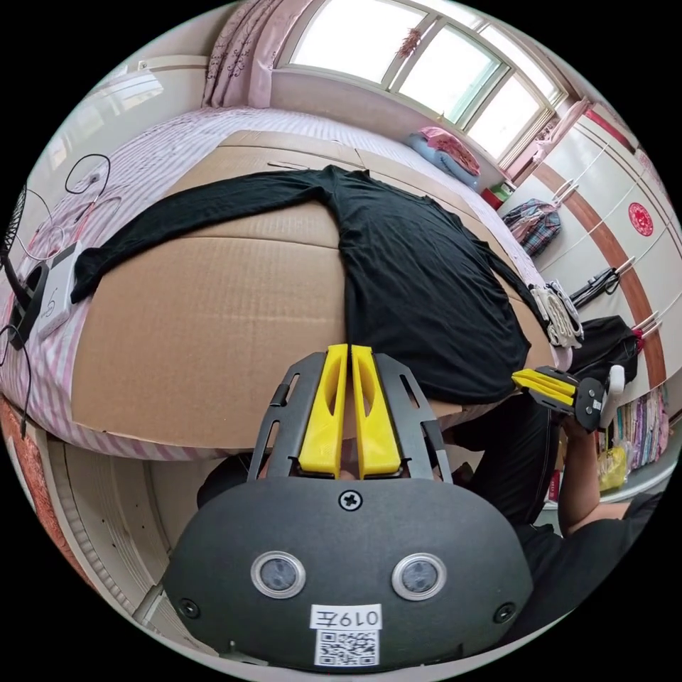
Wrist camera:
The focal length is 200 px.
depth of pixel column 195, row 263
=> I'd estimate 9.6 in.
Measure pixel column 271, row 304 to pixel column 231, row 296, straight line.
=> I'd say 2.3 in.
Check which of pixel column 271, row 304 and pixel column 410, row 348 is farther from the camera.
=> Pixel column 410, row 348 is the farther one.
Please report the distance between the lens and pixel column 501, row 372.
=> The camera is 15.5 in from pixel column 501, row 372.
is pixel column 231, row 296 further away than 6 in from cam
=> Yes
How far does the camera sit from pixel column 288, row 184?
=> Close to 15.6 in.
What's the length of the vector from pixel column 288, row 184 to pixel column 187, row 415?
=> Approximately 21.0 in.
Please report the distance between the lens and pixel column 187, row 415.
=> About 6.8 in from the camera.
